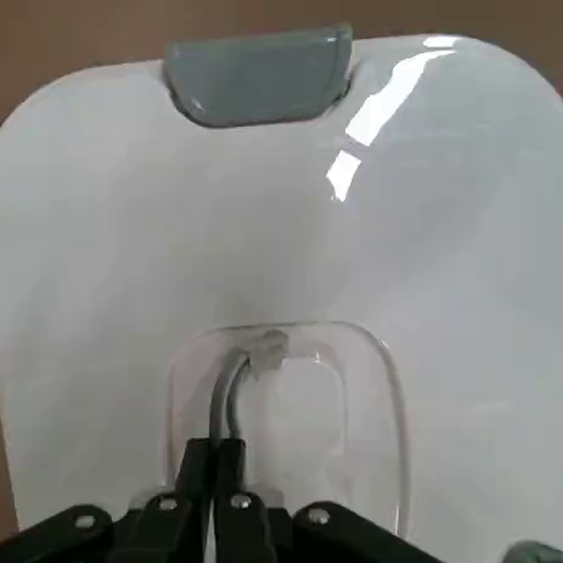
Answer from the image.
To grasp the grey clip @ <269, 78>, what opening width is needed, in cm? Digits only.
2.8
